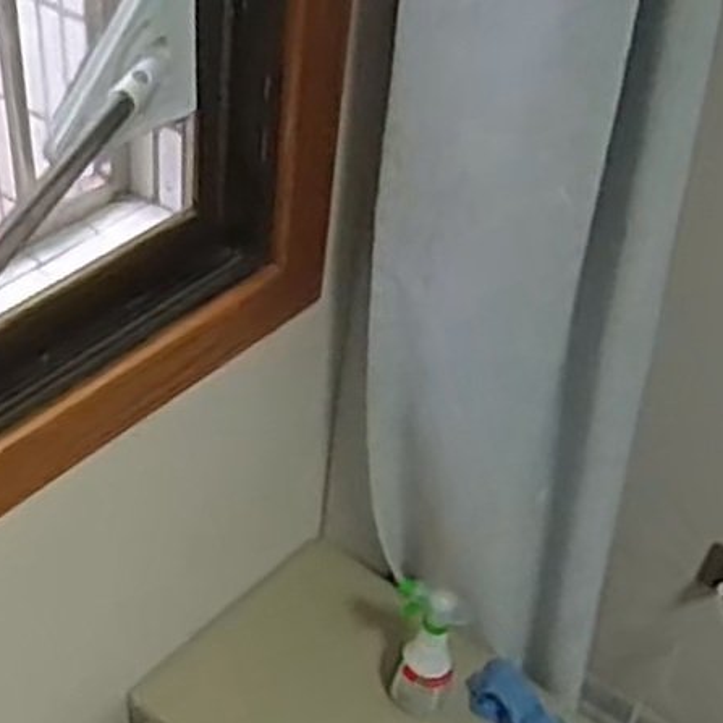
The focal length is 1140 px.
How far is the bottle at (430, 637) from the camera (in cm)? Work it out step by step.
Edge pixels: (430, 585), (420, 714)
Real size: about 16.5 cm
Apparent size = sqrt((430 - 420)^2 + (714 - 585)^2) = 129 px
Depth = focal length * real size / apparent size = 1140 * 16.5 / 129 = 145.8 cm
